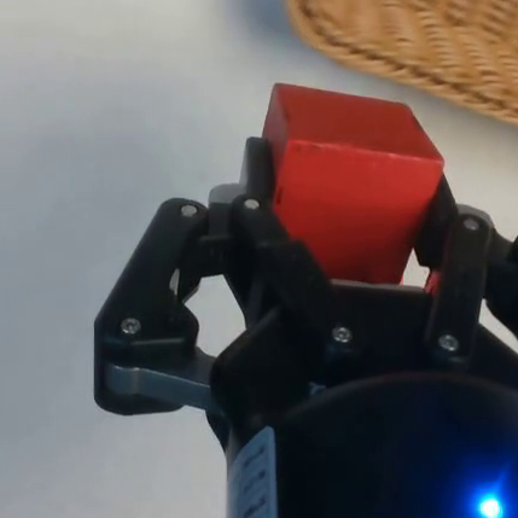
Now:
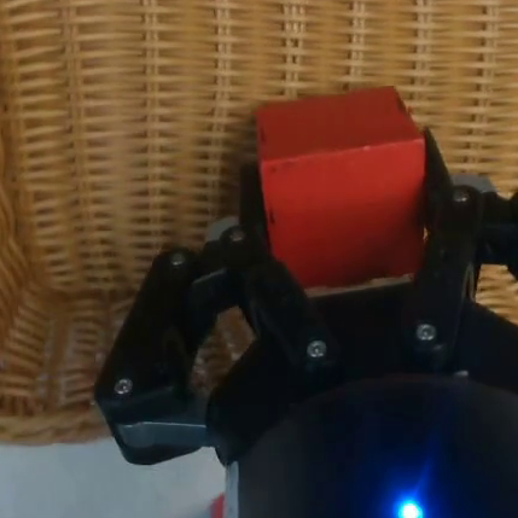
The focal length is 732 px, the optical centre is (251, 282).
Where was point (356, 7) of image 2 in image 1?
out of view
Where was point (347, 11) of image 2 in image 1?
out of view
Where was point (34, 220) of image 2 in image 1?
out of view
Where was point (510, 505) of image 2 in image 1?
on the gripper
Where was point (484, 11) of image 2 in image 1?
out of view
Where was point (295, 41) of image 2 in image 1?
out of view
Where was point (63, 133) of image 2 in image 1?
out of view
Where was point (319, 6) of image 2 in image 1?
out of view
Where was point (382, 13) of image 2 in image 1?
out of view
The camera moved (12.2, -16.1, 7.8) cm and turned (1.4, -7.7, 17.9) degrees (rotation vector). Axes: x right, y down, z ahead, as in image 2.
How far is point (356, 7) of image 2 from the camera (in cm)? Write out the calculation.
Same point in image 1: out of view, so can't triangulate
Depth: about 26.1 cm
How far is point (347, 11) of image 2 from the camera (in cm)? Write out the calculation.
Same point in image 1: out of view, so can't triangulate
Depth: about 26.1 cm
